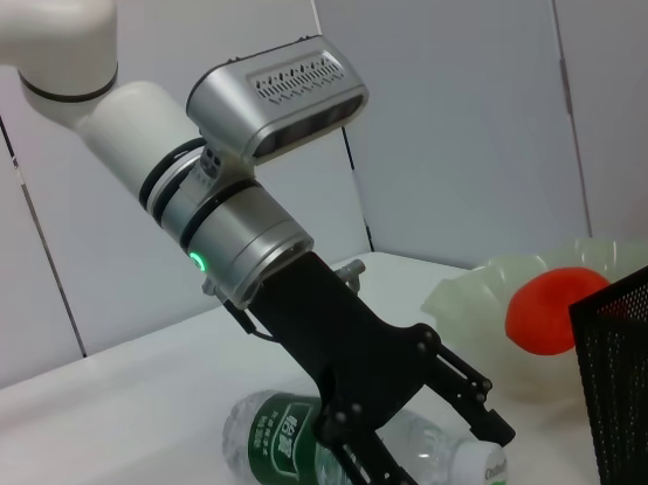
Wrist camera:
Camera distance of the orange near (553, 306), in mm?
503 millimeters
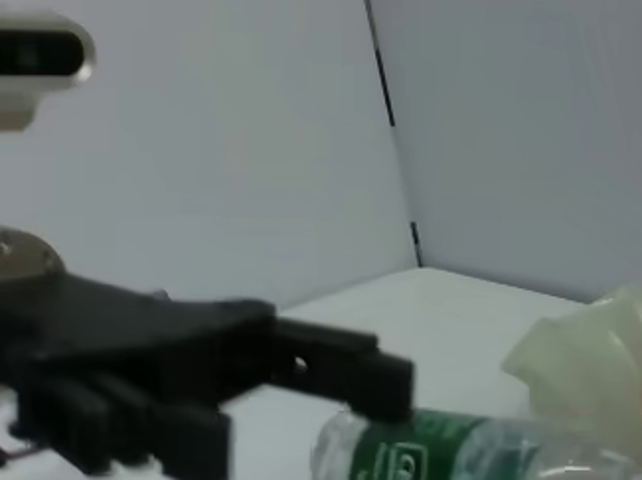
Camera distance of the fruit plate near (589, 342), in mm?
608 millimeters
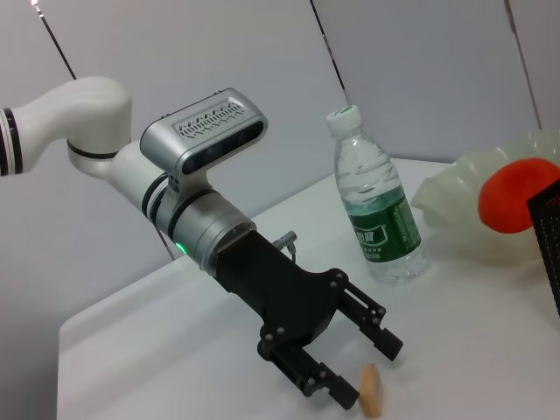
Camera distance of the eraser near (372, 389), in mm?
372 millimeters
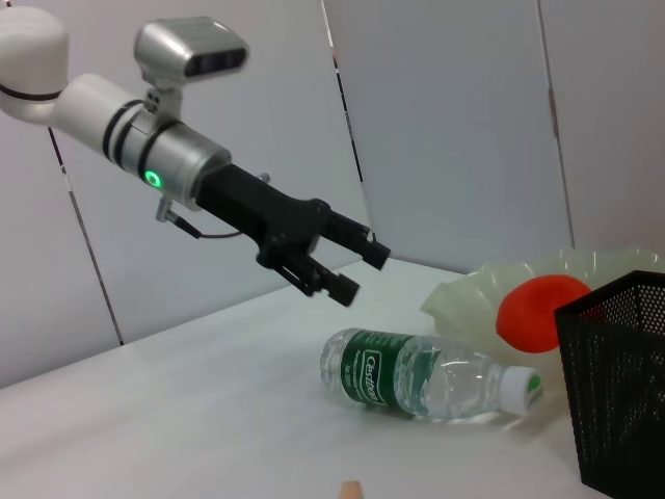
Camera distance of the bottle near (426, 373), in mm?
458 millimeters
